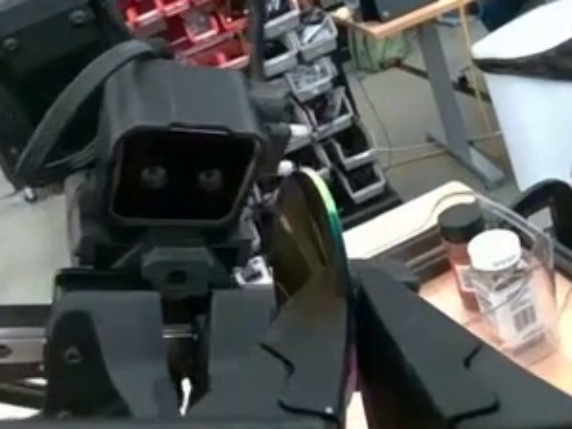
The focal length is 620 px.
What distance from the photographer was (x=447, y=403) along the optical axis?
0.062 meters

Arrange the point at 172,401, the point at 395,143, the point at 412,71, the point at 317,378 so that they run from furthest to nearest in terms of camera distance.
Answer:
the point at 412,71 → the point at 395,143 → the point at 172,401 → the point at 317,378

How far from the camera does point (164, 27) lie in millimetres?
2160

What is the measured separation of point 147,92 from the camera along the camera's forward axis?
0.194 metres

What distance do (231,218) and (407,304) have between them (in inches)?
5.19

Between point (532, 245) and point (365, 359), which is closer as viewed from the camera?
point (365, 359)

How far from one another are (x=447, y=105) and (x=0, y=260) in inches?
103.70

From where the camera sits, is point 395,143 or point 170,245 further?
point 395,143

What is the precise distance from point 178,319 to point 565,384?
442 mm

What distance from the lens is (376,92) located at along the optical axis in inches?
152.15

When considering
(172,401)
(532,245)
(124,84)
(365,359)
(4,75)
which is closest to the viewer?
(365,359)

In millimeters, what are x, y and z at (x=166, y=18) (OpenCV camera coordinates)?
(-418, -689, 2130)

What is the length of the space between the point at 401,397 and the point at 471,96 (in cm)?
316.6

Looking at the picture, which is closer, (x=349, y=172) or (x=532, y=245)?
(x=532, y=245)

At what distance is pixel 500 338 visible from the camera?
0.581 m

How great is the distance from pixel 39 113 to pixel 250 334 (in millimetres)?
121

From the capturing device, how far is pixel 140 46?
0.216 metres

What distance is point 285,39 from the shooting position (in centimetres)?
217.4

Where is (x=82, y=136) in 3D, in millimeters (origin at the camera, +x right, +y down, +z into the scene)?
(-75, -29, 226)

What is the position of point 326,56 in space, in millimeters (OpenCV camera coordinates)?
(150, -581, 2238)

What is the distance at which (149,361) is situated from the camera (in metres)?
0.178

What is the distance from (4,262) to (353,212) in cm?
218.8

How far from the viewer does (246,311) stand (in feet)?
0.639
